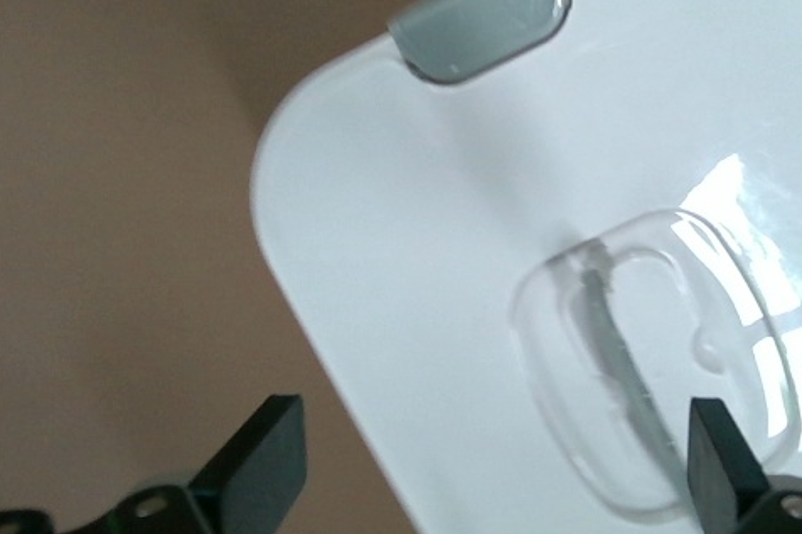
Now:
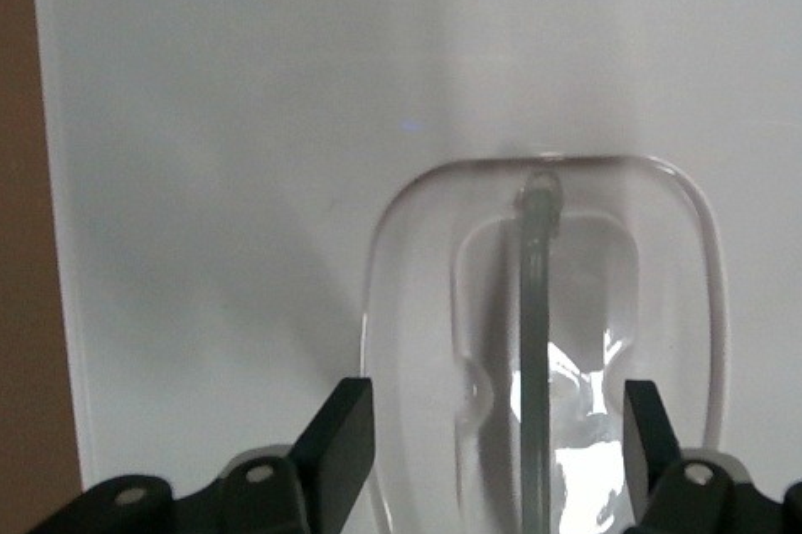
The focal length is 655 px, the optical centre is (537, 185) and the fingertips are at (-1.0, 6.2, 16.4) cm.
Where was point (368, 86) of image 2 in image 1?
[469, 244]
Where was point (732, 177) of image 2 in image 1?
[715, 194]
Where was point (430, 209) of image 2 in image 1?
[536, 296]
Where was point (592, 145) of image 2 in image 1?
[615, 217]
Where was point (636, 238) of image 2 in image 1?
[670, 258]
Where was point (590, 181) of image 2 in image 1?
[624, 237]
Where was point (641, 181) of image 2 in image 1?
[657, 222]
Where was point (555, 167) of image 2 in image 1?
[599, 240]
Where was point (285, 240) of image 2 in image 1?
[464, 349]
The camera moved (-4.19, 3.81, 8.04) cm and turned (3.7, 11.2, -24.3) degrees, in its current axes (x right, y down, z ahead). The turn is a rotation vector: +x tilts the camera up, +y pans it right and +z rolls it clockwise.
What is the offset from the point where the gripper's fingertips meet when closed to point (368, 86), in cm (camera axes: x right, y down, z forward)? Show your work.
In image 1: (469, 244)
Lens distortion: small
Corrected for the turn = (469, 244) rotated by (-3.7, -11.2, 24.3) degrees = (309, 227)
Parallax in y = 227 - 86 = 141 px
Pixels from centre = 227 - 185 = 42 px
Depth = (focal length * move down - pixels from centre * move ahead) / parallax = (655 * 3.81 - 42 * 8.04) / 141 = (2495.55 - 337.68) / 141 = 2157.87 / 141 = 15.3 cm
Right of the camera = (x - centre x) * depth / focal length = (368 - 537) * 15.3 / 655 = -3.9 cm
Down from the camera = (y - centre y) * depth / focal length = (86 - 185) * 15.3 / 655 = -2.3 cm
From the fingertips = (right, down, depth) - fingertips = (-3.9, -2.3, 15.3) - (-1.0, 6.2, 16.4) = (-2.9, -8.5, -1.1) cm
Between the fingers? no
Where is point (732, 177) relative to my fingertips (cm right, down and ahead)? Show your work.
In image 1: (715, 194)
Lens distortion: small
Corrected for the turn = (715, 194) rotated by (-3.7, -11.2, 24.3) degrees = (560, 279)
Parallax in x = 560 - 732 = -172 px
Pixels from centre = 560 - 537 = 23 px
Depth = (focal length * move right - pixels from centre * move ahead) / parallax = (655 * (-4.19) - 23 * 8.04) / (-172) = (-2744.45 - 184.92) / (-172) = -2929.37 / (-172) = 17.0 cm
Right of the camera = (x - centre x) * depth / focal length = (732 - 537) * 17.0 / 655 = 5.1 cm
Down from the camera = (y - centre y) * depth / focal length = (177 - 185) * 17.0 / 655 = -0.2 cm
From the fingertips = (right, down, depth) - fingertips = (5.1, -0.2, 17.0) - (-1.0, 6.2, 16.4) = (6.1, -6.4, 0.6) cm
Between the fingers? no
